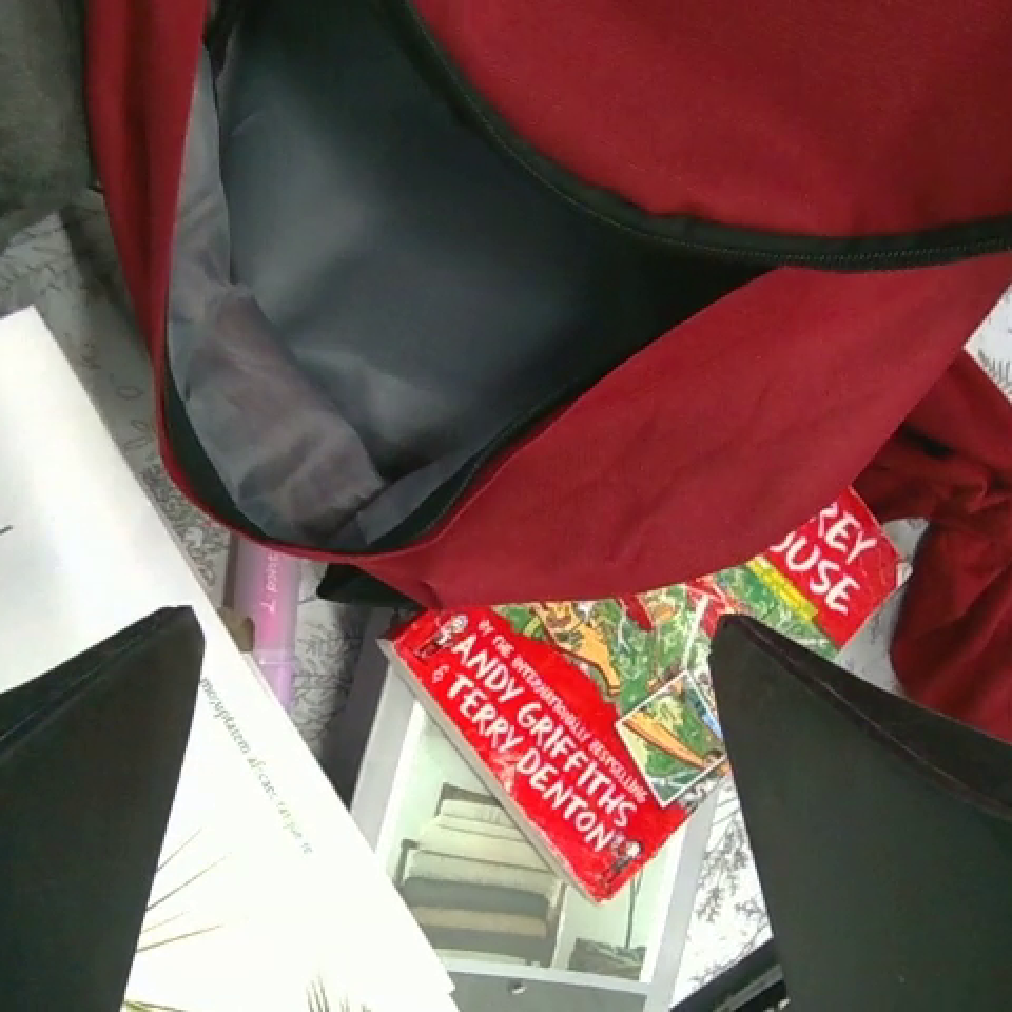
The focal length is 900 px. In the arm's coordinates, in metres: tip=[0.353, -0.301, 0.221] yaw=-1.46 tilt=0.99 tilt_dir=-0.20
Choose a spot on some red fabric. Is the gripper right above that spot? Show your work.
Red fabric: pixel (962, 475)
Where the gripper would land: (233, 571)
Offset right in the picture ≈ 0.354 m
Offset up in the picture ≈ 0.046 m
Picture right, in the arm's axes = (cos(yaw), sin(yaw)) = (cos(-1.46), sin(-1.46)) = (0.111, -0.994)
Picture up, in the arm's axes = (-sin(yaw), cos(yaw)) = (0.994, 0.111)
Move = offset right * picture right + offset up * picture up = 0.354 * (0.111, -0.994) + 0.046 * (0.994, 0.111) = (0.085, -0.347) m
New position = tip + move = (0.353, -0.301) + (0.085, -0.347) = (0.438, -0.648) m
Length of the move = sqrt(0.085^2 + (-0.347)^2) = 0.357 m
Lined up (within 0.02 m)? 0.357 >= 0.02, so no
